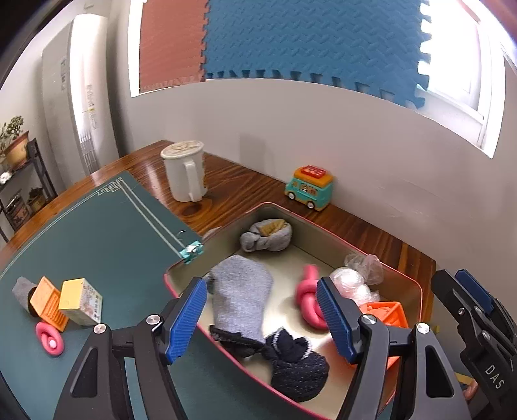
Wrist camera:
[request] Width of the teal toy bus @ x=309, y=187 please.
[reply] About 8.2 centimeters
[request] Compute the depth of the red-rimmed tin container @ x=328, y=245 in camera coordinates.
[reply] About 24.2 centimeters
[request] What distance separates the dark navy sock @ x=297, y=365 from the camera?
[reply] About 13.2 centimeters
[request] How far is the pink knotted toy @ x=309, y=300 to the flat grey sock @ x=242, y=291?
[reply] About 7.7 centimeters
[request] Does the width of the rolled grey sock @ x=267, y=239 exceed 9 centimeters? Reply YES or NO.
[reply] NO
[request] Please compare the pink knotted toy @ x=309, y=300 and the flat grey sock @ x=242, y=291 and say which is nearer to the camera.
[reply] The flat grey sock
